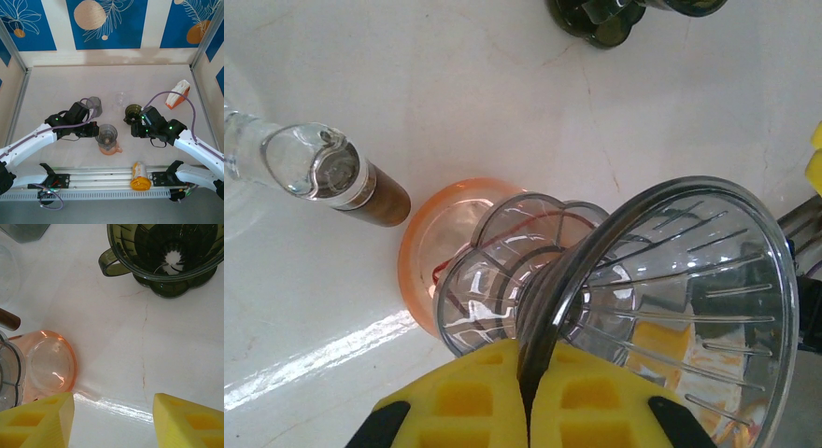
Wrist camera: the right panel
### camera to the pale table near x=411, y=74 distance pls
I'd estimate 20.8 centimeters.

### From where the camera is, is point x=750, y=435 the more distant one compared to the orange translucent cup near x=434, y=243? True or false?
False

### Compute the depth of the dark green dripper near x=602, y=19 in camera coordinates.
Roughly 20.1 centimeters from the viewpoint.

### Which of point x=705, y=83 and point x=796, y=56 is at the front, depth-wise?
Pretty sure it's point x=705, y=83.

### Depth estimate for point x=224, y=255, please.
Roughly 17.2 centimeters from the viewpoint.

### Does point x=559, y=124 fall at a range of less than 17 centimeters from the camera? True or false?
False

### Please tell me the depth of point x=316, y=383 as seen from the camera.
Its depth is about 19.9 centimeters.

